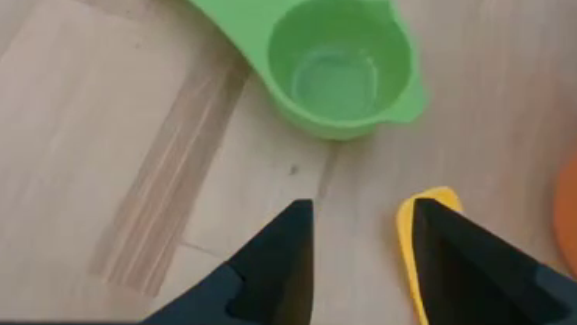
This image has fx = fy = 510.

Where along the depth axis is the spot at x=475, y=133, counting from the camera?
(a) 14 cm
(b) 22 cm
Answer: b
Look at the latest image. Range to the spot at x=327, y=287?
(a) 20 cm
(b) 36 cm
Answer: a
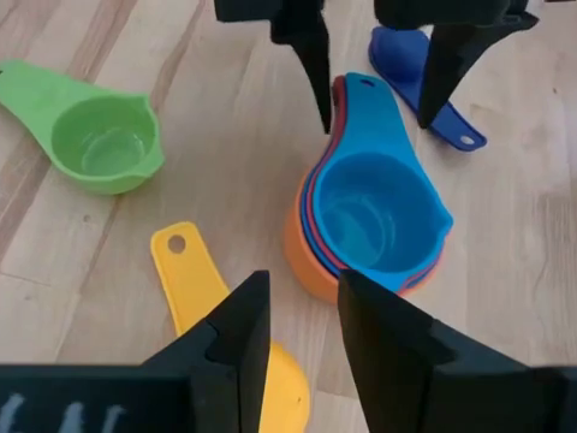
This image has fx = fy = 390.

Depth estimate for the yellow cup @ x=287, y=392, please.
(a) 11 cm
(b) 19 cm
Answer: b
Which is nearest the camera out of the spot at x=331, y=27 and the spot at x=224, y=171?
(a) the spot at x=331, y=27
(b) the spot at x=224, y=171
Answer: b
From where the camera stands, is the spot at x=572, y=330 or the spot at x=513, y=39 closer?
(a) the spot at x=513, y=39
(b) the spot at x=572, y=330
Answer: b
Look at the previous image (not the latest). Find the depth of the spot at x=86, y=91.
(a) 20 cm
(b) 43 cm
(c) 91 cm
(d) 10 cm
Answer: a
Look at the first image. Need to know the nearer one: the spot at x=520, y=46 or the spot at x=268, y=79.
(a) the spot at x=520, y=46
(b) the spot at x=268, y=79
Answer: b
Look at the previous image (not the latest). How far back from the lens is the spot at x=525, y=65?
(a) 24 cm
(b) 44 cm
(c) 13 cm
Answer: a
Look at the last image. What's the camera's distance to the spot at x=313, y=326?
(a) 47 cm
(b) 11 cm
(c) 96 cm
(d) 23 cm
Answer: d
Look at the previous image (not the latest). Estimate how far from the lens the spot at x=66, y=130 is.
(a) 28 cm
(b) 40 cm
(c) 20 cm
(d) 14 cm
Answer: c
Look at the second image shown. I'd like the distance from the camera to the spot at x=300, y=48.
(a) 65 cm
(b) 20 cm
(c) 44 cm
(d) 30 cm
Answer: b
